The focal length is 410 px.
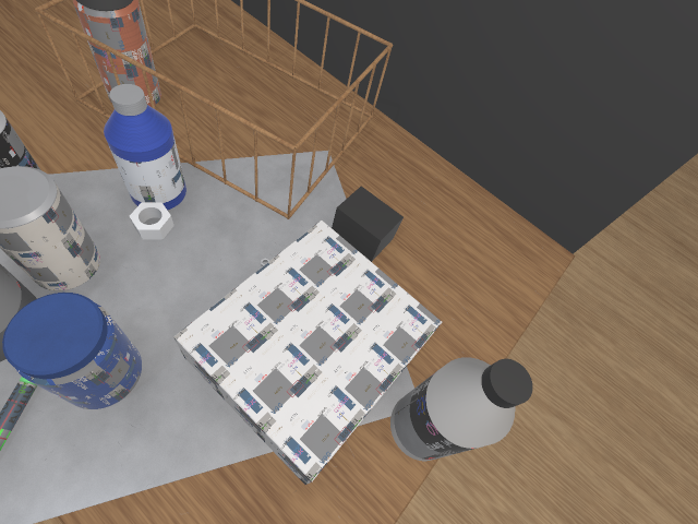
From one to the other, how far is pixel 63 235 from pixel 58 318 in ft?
0.34

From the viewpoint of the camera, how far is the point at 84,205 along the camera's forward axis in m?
0.48

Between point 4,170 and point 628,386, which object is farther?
point 628,386

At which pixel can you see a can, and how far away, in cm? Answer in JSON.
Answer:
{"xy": [44, 230], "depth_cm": 35.2}

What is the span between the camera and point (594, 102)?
523 millimetres

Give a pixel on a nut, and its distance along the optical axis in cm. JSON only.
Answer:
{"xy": [152, 213], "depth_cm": 48.6}

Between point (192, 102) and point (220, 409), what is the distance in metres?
0.44

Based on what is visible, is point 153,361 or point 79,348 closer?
point 79,348

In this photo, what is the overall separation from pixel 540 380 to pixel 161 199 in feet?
4.04

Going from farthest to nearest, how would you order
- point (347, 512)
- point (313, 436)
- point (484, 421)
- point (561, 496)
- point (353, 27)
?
1. point (561, 496)
2. point (353, 27)
3. point (347, 512)
4. point (313, 436)
5. point (484, 421)

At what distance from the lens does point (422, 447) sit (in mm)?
364

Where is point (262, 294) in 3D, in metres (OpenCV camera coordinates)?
(-0.085, 0.031, 0.401)

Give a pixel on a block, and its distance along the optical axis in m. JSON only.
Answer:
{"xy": [366, 223], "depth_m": 0.485}

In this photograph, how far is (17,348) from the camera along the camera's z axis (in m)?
0.29

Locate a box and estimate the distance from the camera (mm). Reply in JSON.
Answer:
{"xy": [308, 346], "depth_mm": 382}

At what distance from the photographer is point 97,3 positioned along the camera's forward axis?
44.6cm

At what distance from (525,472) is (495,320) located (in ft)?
2.83

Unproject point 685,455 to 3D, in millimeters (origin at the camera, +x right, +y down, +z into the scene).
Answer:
(1022, 588, 1245)

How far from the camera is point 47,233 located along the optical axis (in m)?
0.36

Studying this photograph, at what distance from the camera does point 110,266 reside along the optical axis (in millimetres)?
452

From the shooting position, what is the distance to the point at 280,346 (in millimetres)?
378
